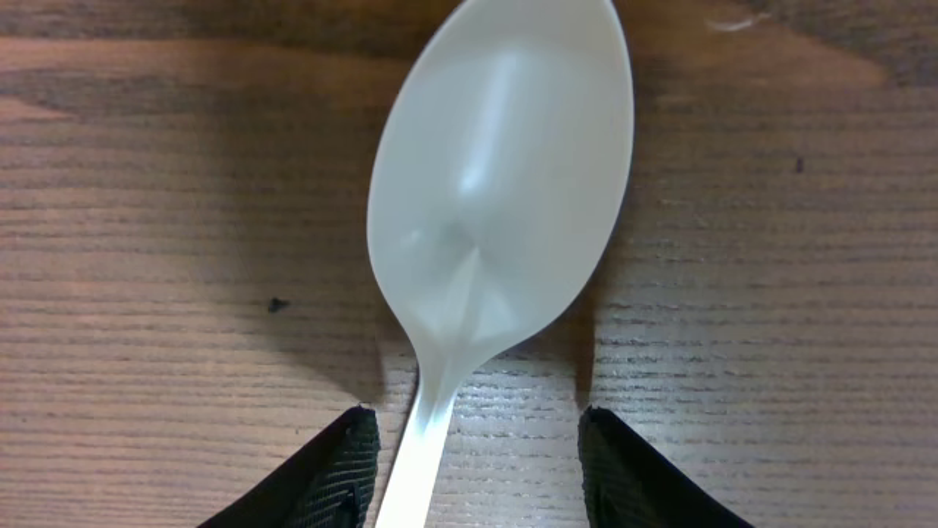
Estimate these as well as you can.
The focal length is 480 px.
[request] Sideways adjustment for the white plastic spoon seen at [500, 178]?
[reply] Right: 0.006 metres
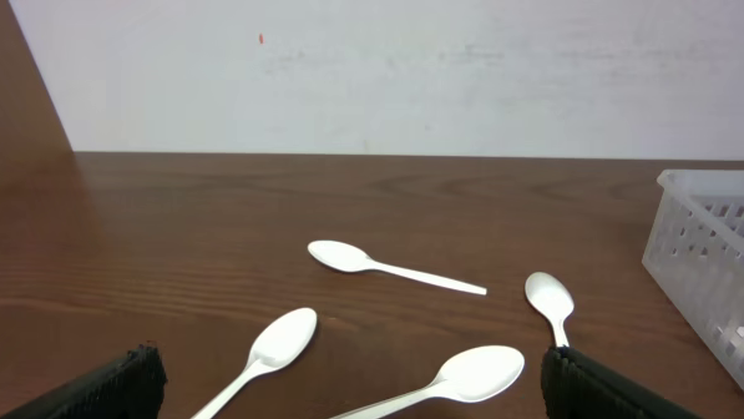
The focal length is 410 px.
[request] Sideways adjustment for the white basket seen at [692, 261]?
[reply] Right: 0.261 metres
